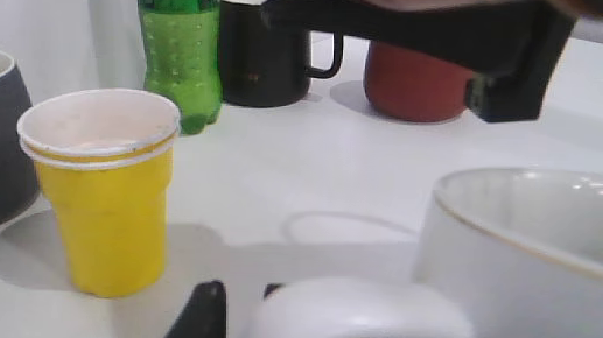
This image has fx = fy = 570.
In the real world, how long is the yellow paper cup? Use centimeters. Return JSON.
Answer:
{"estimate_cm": 10.1}
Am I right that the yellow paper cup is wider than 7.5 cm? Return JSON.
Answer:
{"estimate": false}
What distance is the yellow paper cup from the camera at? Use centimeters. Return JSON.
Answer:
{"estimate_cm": 24.1}
